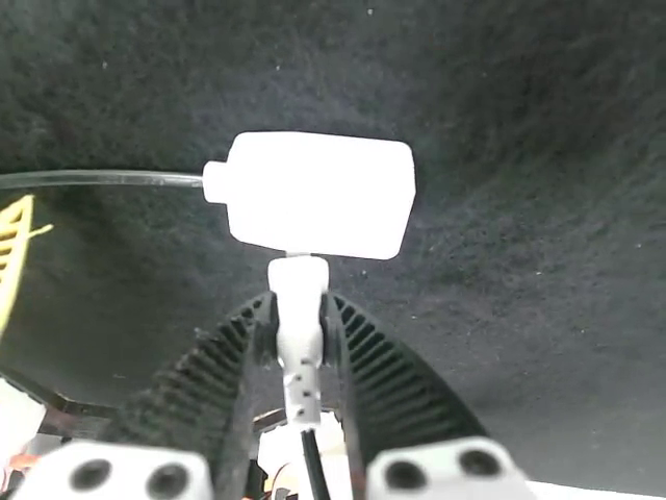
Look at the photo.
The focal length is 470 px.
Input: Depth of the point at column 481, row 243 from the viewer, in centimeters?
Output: 15.4 centimeters
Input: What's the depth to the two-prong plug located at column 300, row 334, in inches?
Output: 4.9 inches
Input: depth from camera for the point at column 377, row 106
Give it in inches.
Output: 4.7 inches
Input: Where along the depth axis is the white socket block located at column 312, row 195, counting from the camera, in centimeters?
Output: 12.2 centimeters
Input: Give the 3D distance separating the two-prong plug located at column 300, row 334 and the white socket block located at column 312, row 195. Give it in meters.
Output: 0.037 meters
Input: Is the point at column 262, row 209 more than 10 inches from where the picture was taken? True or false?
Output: False
